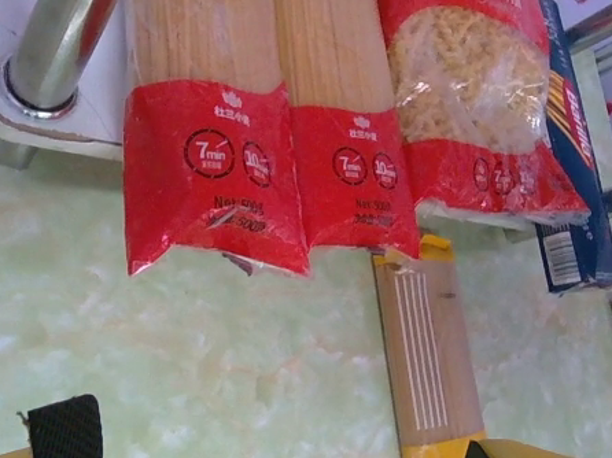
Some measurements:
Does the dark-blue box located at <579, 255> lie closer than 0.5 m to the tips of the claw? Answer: Yes.
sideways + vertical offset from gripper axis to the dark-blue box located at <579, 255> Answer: 0.219 m right, 0.120 m down.
